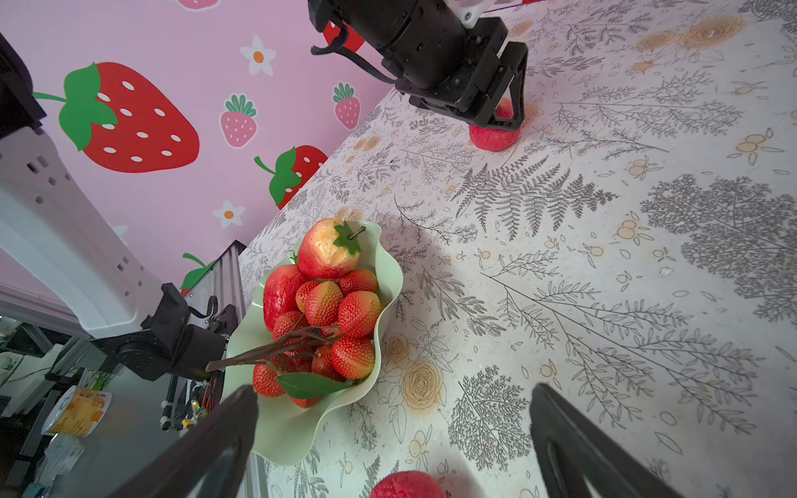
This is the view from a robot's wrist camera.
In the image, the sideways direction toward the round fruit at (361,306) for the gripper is left.
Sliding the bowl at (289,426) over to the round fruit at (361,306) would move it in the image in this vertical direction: up.
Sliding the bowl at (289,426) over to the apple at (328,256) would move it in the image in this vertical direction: up.
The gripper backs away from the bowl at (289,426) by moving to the right.
